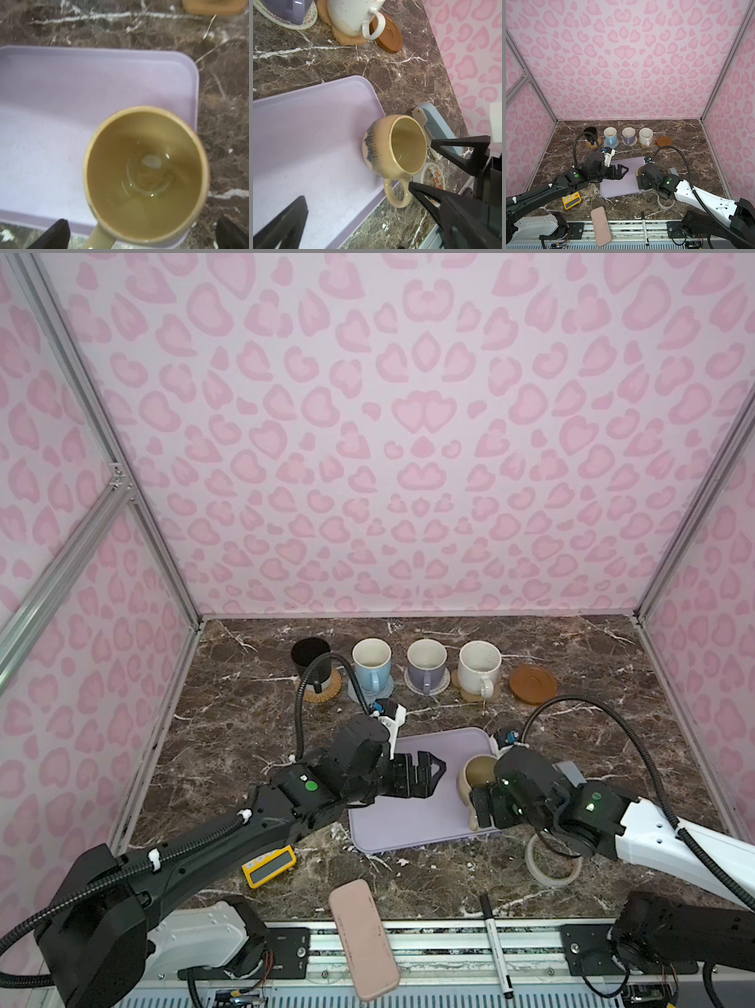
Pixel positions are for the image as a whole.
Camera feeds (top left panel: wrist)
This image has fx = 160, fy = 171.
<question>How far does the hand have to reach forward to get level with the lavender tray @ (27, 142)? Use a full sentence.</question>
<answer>Depth-wise, along the approach, the lavender tray @ (27, 142) lies in front of the fingers by 0.128 meters.</answer>
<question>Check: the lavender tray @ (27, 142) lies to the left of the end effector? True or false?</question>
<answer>True.</answer>
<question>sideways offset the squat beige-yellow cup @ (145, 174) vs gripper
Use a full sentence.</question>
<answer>With respect to the gripper tips, the lateral displacement of the squat beige-yellow cup @ (145, 174) is 0.007 meters to the right.</answer>
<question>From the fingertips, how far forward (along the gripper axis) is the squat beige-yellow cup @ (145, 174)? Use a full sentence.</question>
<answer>Counting only the direction the gripper points, the squat beige-yellow cup @ (145, 174) is ahead of the jaw tips by 0.083 meters.</answer>
